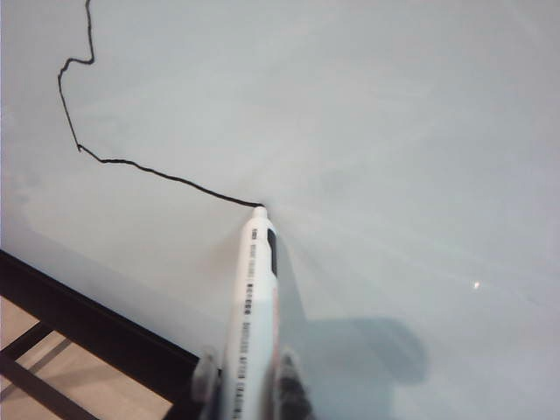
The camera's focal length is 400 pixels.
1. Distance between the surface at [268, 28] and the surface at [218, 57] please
roughly 28 millimeters
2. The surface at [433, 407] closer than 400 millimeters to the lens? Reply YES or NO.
YES
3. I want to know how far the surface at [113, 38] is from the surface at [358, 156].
roughly 128 millimeters
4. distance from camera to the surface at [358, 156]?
roughly 146 millimeters
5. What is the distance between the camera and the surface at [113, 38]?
roughly 185 millimeters
